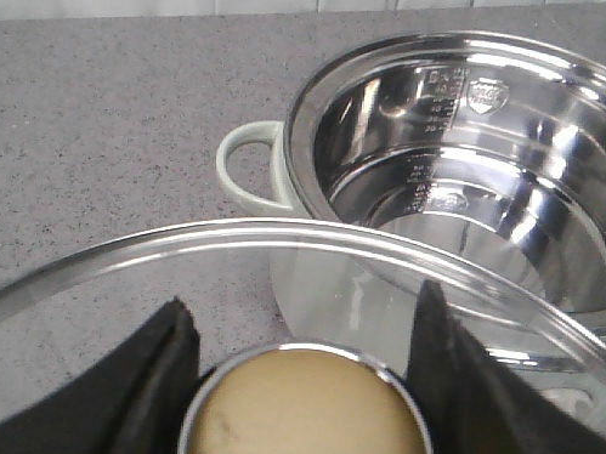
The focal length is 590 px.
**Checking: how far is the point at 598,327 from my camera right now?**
approx. 24.3 centimeters

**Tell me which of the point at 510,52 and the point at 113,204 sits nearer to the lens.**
the point at 510,52

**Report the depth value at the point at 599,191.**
approx. 37.3 centimeters

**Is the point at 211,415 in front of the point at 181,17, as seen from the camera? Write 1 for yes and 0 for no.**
1

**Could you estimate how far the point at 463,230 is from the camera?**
approx. 42.9 centimeters

